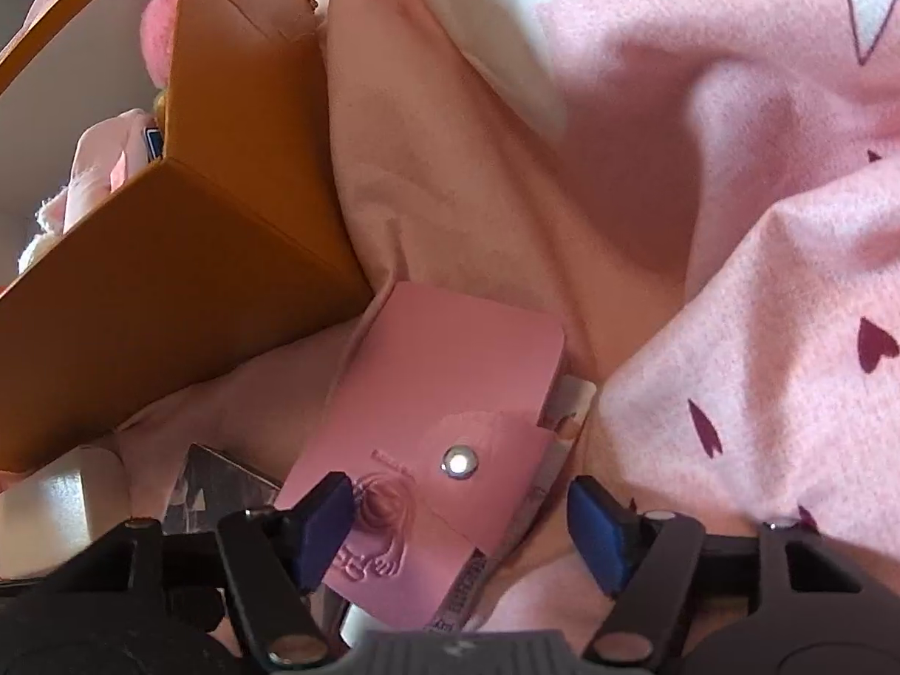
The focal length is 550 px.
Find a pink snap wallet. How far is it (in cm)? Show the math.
Pixel: (431, 429)
Endpoints: (355, 603), (510, 306)
Size in the image = √((510 - 355)² + (603 - 306)²) = 335 px
Actual size ≈ 10.3 cm
Depth = focal length × actual size / size in the image = 550 × 10.3 / 335 = 16.9 cm
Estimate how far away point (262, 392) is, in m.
0.217
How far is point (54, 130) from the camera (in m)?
0.284
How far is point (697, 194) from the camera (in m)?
0.133
